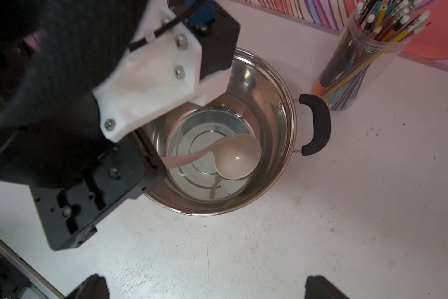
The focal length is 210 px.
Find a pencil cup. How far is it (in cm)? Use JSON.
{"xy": [360, 58], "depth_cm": 31.1}
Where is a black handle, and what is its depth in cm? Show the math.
Position in the image: (321, 114)
Edges: (314, 95), (316, 152)
Size in the image = √((316 − 314)² + (152 − 95)²) = 57 px
True size ≈ 7.6 cm
Distance from the camera = focal length × true size ÷ size in the image = 210 × 7.6 ÷ 57 = 28.0 cm
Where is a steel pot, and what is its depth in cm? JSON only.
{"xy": [254, 109], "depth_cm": 38.5}
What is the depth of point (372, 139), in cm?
39.4
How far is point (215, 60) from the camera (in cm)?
12.7
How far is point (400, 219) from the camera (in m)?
0.352
